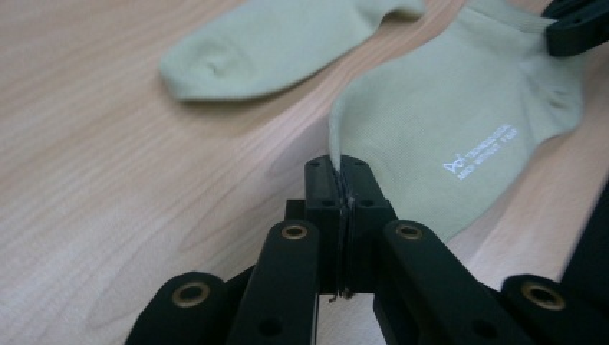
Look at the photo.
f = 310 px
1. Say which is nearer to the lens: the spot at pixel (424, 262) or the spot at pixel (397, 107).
The nearer one is the spot at pixel (424, 262).
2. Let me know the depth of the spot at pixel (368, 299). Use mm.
Roughly 123 millimeters.
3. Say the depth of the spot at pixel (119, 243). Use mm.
Its depth is about 124 millimeters.
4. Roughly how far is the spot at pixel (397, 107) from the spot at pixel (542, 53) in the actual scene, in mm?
It's about 98 millimeters.
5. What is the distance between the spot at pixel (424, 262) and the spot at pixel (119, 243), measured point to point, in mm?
Just about 116 millimeters.
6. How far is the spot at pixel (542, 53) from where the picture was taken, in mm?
About 176 millimeters.
